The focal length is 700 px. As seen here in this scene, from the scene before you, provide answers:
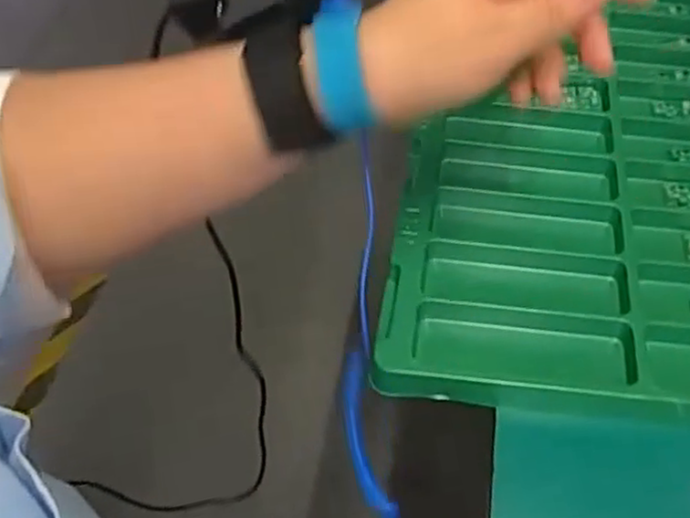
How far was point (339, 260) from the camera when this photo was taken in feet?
3.297

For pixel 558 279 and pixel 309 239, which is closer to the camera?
pixel 558 279

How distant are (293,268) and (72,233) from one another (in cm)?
68.5

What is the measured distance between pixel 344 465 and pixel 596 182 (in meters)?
0.617

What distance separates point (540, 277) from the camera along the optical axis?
1.282ft

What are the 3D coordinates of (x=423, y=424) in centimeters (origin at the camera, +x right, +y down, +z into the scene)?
(11.9, 24.8, 104.8)

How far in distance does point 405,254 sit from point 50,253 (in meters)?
0.172

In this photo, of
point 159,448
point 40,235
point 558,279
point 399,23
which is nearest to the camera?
point 399,23

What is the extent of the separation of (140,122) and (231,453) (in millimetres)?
696

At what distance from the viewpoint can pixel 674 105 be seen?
472 mm

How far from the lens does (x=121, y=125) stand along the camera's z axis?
0.316 metres

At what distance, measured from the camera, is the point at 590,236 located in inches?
16.20

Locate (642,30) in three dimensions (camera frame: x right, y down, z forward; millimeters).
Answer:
(230, -177, 522)

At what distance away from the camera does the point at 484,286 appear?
39.5cm

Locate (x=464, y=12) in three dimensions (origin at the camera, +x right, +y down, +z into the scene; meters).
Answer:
(0.049, -0.100, 0.283)

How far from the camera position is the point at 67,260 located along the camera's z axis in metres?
0.342

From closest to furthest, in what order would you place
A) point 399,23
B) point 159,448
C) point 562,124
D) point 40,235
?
point 399,23 → point 40,235 → point 562,124 → point 159,448

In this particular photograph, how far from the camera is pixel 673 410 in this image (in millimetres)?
322

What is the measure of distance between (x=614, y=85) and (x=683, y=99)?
0.050 metres

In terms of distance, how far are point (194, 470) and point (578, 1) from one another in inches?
31.42

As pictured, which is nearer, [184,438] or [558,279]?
[558,279]

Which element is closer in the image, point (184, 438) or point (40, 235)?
point (40, 235)

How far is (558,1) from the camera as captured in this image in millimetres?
283
